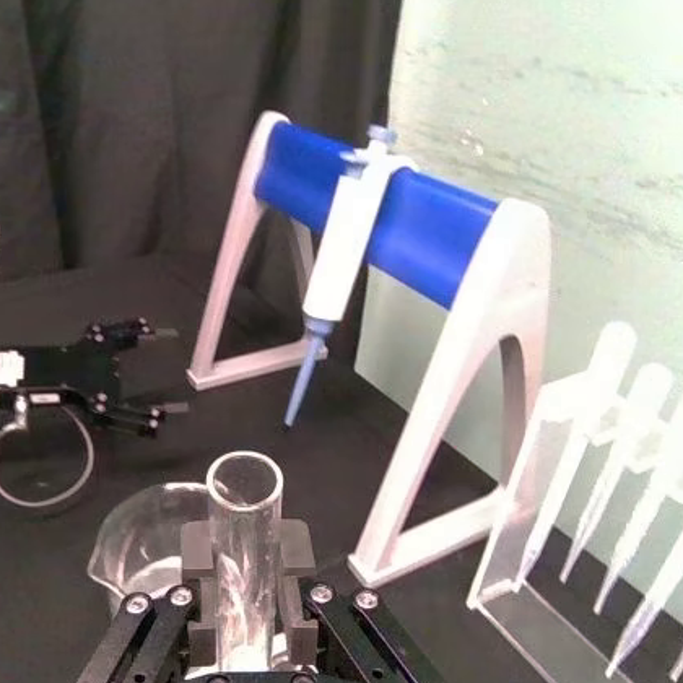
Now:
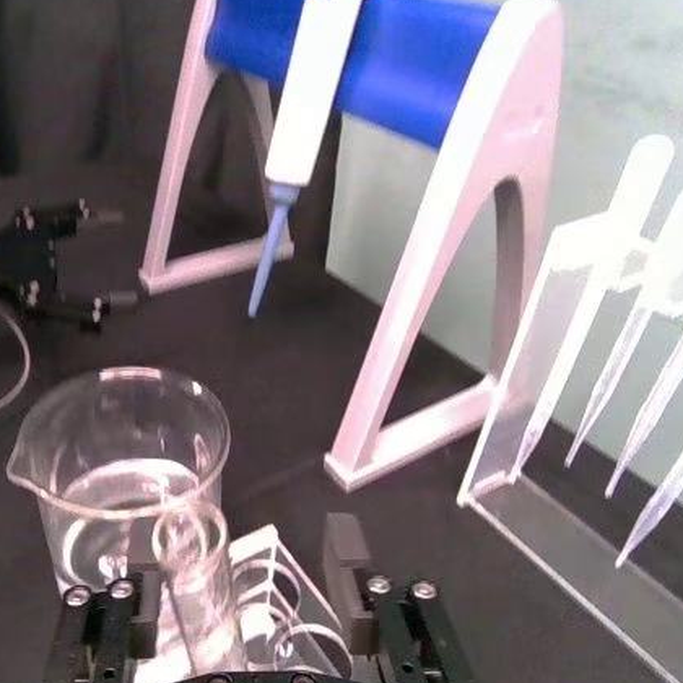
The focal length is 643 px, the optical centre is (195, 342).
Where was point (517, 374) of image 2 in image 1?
[516, 500]
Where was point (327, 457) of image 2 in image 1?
[351, 558]
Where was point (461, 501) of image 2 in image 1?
[470, 605]
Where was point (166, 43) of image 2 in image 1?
[217, 157]
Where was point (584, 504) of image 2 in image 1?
[579, 617]
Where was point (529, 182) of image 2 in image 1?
[527, 338]
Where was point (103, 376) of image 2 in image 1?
[165, 489]
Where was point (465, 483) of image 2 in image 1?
[474, 588]
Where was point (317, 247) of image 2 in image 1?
[351, 338]
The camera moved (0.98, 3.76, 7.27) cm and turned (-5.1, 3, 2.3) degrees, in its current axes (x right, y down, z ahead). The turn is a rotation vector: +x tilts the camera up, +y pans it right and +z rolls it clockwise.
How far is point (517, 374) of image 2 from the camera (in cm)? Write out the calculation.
Match in image 1: (516, 500)
Lens distortion: small
Corrected for the turn = (516, 500) rotated by (5.1, -3, -2.3) degrees = (475, 426)
Parallax in y = 426 - 374 = 52 px
Pixels from centre = 426 - 342 = 84 px
Depth = (focal length * move down - pixels from centre * move ahead) / parallax = (643 * 3.76 - 84 * 7.27) / 52 = (2417.68 - 610.68) / 52 = 1807 / 52 = 34.8 cm
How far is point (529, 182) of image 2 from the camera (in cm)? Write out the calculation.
Match in image 1: (527, 338)
Lens distortion: small
Corrected for the turn = (527, 338) rotated by (5.1, -3, -2.3) degrees = (486, 269)
Parallax in y = 269 - 182 = 87 px
Pixels from centre = 269 - 342 = -73 px
Depth = (focal length * move down - pixels from centre * move ahead) / parallax = (643 * 3.76 - (-73) * 7.27) / 87 = (2417.68 - (-530.71)) / 87 = 2948.39 / 87 = 33.9 cm
